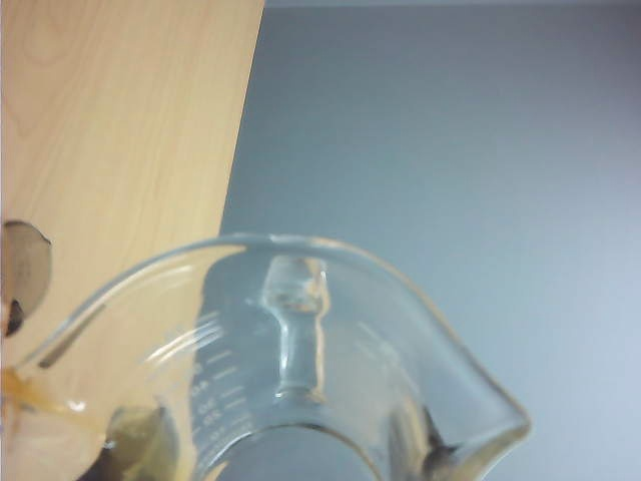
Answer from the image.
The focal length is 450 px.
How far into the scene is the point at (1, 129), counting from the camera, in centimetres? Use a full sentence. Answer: In camera coordinates, the point at (1, 129) has a depth of 31.9 centimetres.
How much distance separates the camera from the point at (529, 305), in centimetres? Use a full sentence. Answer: The point at (529, 305) is at a depth of 74.1 centimetres.
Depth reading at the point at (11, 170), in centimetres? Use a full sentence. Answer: The photo places the point at (11, 170) at a depth of 32.9 centimetres.
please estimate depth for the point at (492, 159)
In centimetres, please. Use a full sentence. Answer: The distance between the camera and the point at (492, 159) comes out to 84.9 centimetres.
